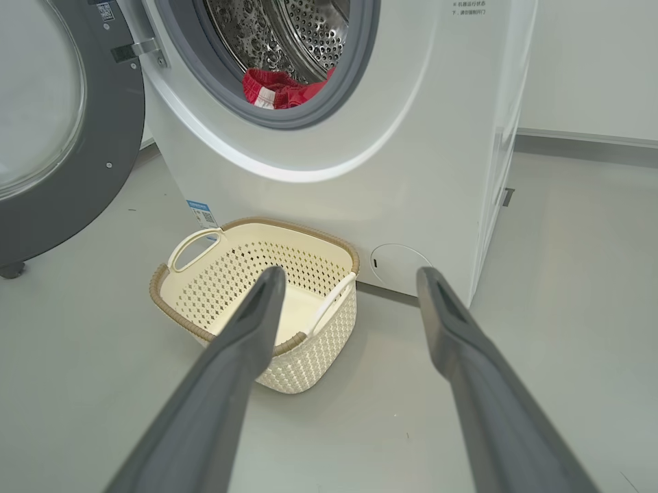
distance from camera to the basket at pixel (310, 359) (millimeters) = 440
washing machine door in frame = Yes
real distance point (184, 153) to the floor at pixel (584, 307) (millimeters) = 725
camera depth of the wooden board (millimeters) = Not in the image
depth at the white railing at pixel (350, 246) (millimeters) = Not in frame
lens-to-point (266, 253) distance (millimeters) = 639
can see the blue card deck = No
